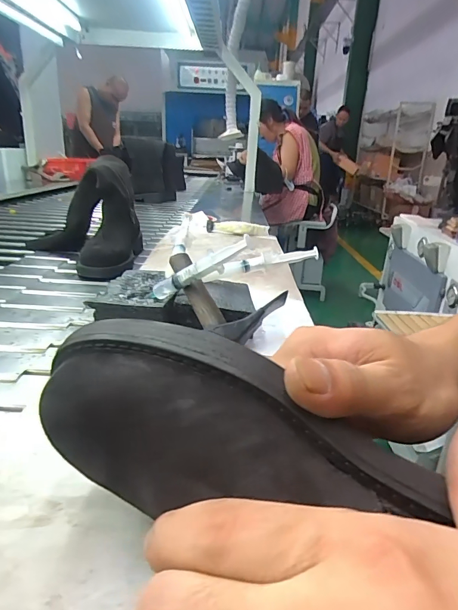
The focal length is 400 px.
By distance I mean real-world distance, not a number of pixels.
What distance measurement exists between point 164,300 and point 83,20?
203.6cm

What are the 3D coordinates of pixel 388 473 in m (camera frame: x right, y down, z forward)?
(0.061, 0.064, 0.153)

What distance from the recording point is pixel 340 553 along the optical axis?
9.8 centimetres

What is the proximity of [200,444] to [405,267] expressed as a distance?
1827mm

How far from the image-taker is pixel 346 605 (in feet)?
0.29

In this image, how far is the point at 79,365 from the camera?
183 mm

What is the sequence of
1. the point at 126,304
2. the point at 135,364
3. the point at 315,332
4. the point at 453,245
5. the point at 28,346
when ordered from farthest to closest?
the point at 453,245 > the point at 28,346 > the point at 126,304 > the point at 315,332 > the point at 135,364

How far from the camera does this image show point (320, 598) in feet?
0.30

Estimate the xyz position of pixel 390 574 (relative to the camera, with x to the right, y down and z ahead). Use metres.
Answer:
(0.036, 0.061, 0.090)

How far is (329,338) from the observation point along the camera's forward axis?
0.667ft

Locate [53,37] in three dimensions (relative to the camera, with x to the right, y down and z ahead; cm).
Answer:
(-77.6, -118.5, 177.2)

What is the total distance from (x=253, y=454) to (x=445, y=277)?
4.991 ft

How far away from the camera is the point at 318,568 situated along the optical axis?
97mm

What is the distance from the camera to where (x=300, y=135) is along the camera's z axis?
242.4 centimetres

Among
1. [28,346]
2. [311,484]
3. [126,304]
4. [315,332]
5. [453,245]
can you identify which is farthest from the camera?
[453,245]

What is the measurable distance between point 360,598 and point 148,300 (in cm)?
36.5

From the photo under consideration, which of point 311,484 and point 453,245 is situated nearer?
point 311,484

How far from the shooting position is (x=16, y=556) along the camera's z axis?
191mm

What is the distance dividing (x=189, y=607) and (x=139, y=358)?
9.7 cm

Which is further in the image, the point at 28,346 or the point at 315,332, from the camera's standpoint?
the point at 28,346

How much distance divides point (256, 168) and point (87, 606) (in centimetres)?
217.9

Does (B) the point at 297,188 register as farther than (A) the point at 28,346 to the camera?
Yes

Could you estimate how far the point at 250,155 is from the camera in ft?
6.80
